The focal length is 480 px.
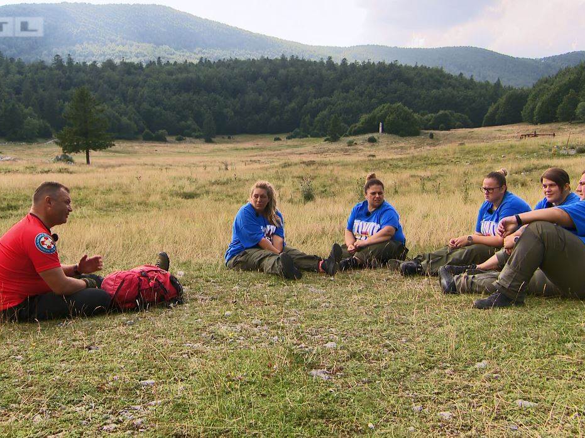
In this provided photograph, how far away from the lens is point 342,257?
24.1ft

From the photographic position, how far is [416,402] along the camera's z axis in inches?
111

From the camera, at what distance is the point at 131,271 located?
17.7ft

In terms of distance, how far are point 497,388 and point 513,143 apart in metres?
32.6

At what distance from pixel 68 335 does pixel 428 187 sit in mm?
15199

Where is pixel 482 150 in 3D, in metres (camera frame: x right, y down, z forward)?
(12.02, -4.36, 30.14)

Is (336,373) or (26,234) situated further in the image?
(26,234)

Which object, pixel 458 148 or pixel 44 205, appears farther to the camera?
pixel 458 148

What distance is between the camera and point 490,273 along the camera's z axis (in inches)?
206

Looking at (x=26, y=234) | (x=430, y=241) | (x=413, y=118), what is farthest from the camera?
(x=413, y=118)

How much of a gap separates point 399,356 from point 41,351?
110 inches

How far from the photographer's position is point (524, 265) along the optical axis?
4430 mm

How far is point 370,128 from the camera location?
259 feet

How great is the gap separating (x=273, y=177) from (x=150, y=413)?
66.9 feet

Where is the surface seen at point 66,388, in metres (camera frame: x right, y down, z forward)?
(-1.45, 1.10, 3.19)

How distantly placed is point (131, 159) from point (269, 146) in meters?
30.2

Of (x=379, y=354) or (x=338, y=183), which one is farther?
(x=338, y=183)

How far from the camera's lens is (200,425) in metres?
2.64

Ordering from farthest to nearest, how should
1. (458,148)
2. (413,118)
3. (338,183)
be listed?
(413,118) > (458,148) > (338,183)

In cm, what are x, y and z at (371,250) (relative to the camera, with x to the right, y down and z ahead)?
(118, 47, 715)

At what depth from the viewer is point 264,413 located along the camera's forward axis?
275 cm

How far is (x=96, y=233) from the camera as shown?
10.4 meters

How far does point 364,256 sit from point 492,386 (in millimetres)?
4320
